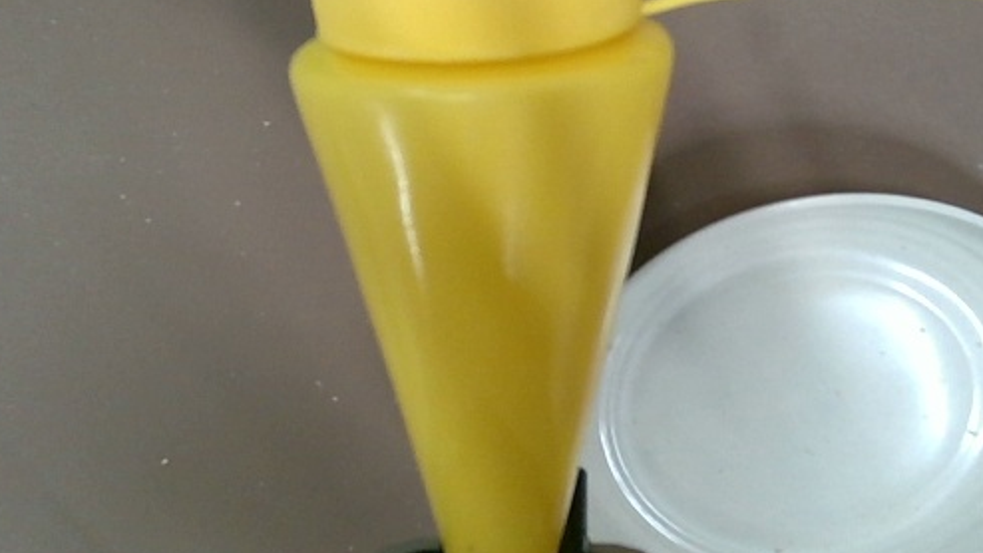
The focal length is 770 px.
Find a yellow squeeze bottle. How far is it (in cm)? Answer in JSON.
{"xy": [480, 82], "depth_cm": 8.7}
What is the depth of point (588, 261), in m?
0.099
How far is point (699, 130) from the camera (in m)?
0.257
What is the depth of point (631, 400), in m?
0.292
